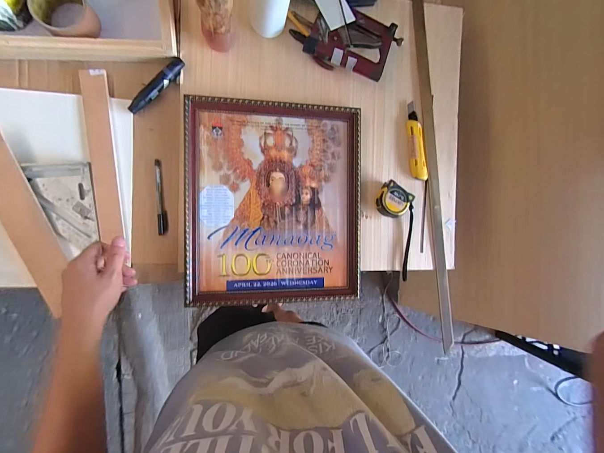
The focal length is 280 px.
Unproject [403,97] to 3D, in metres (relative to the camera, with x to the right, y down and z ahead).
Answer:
(0.223, -0.282, 0.615)

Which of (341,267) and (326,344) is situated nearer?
(326,344)

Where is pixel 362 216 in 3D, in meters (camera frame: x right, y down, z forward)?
(0.130, -0.022, 0.604)

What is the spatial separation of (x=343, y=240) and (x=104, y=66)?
1.825 feet

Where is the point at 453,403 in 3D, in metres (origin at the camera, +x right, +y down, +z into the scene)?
(0.849, 0.993, 1.572)

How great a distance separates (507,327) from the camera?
1088 millimetres

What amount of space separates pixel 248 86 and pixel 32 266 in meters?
0.515

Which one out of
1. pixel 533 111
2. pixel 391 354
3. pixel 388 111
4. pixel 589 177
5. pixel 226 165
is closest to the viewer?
pixel 226 165

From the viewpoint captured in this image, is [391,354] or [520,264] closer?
[520,264]

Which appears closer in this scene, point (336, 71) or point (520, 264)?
point (336, 71)

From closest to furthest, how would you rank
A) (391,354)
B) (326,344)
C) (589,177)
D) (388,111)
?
(326,344)
(388,111)
(589,177)
(391,354)

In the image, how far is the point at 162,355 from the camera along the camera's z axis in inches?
50.06

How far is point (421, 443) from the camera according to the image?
0.268 meters

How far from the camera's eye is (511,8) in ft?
3.271

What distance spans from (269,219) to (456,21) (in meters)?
0.618

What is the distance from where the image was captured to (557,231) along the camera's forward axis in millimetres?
970

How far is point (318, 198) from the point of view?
0.581m

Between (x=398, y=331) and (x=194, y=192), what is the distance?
1323 mm

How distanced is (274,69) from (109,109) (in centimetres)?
31.8

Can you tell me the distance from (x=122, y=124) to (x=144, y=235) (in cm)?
21.0

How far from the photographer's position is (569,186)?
934 millimetres

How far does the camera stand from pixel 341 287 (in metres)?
0.585

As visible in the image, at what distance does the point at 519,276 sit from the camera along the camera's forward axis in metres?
1.043
